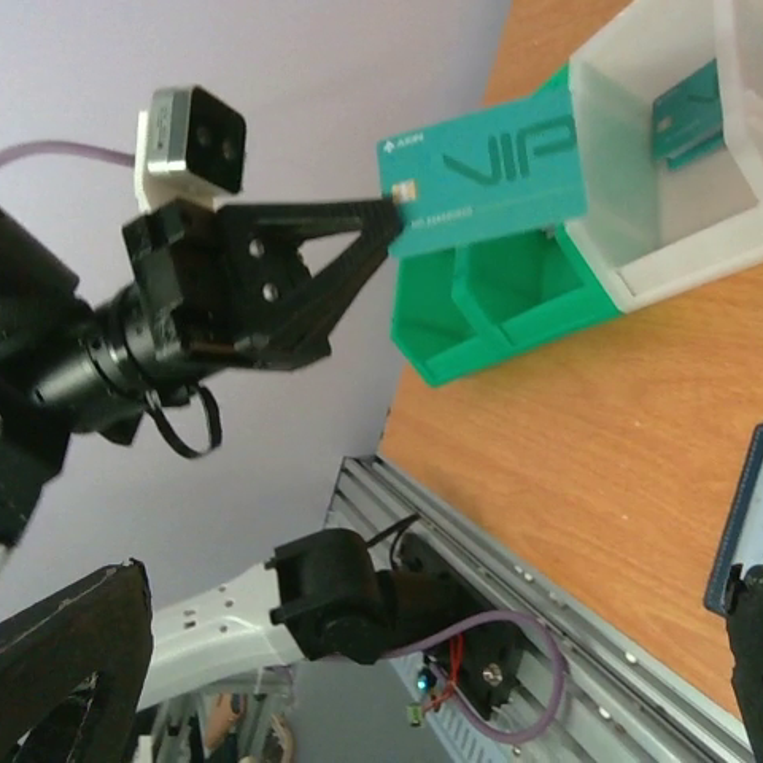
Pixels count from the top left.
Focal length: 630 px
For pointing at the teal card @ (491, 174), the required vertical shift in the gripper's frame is up.
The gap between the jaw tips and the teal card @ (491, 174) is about 7.8 in.
